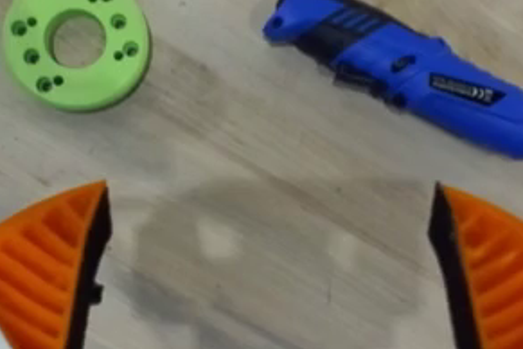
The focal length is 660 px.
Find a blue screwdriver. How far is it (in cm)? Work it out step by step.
Position in the image: (419, 71)
Edge pixels: (409, 110), (442, 40)
Size in pixels = √((442 − 409)² + (110 − 40)²) = 77 px
Actual size ≈ 4.9 cm
Depth = focal length × actual size ÷ size in pixels = 660 × 4.9 ÷ 77 = 42.0 cm
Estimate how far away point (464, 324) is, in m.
0.132
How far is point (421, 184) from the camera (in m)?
0.452
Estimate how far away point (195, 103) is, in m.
0.436
